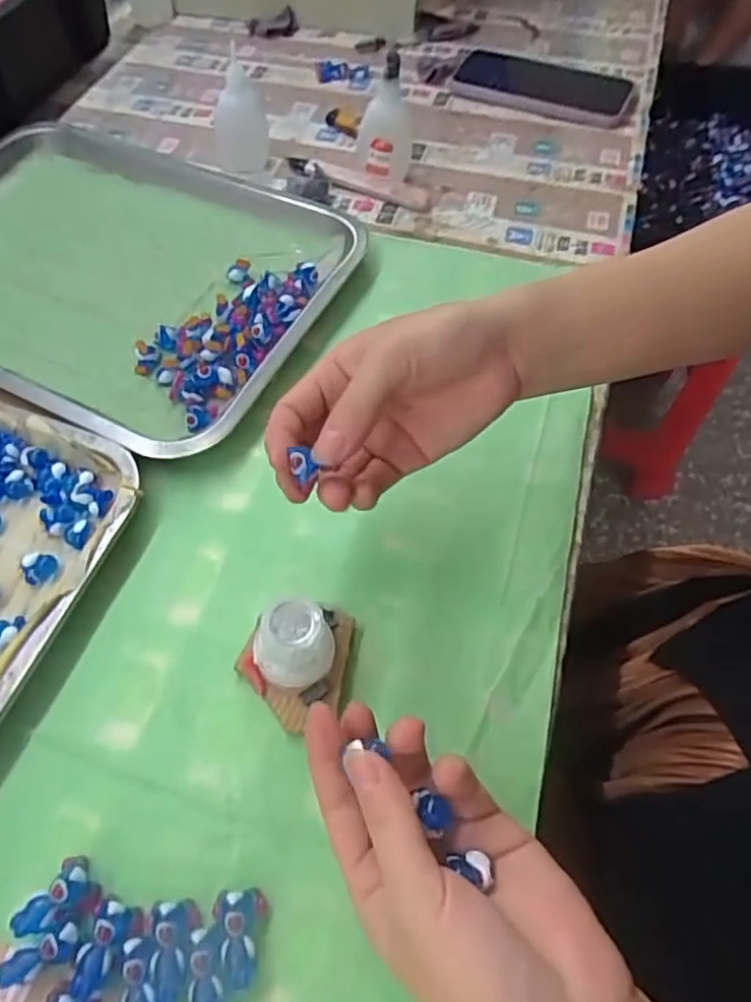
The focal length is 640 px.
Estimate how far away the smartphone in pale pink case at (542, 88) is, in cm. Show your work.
Opposite edges: (454, 72), (630, 110)
Real size ≈ 17.0 cm
Size in the image = √((630 − 454)² + (110 − 72)²) = 180 px
Depth = focal length × real size / size in the image = 640 × 17.0 / 180 = 60.4 cm
